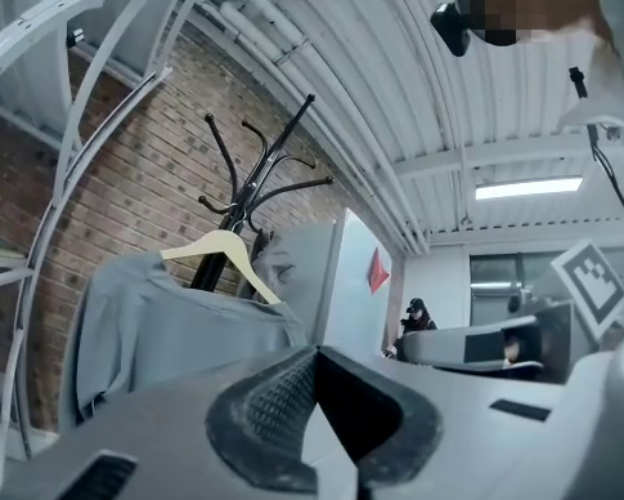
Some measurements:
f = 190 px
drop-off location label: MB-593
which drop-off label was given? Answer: MB-593
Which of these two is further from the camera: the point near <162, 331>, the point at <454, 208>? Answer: the point at <454, 208>
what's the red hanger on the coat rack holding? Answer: hanger's pale wood/cream, not red; it holds a grey top
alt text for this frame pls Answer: Gripper view of a garment by a brick wall
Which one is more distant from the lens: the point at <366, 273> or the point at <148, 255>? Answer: the point at <366, 273>
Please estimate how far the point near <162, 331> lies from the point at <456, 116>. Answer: 1996 mm
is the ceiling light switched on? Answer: Yes, the ceiling light is on.
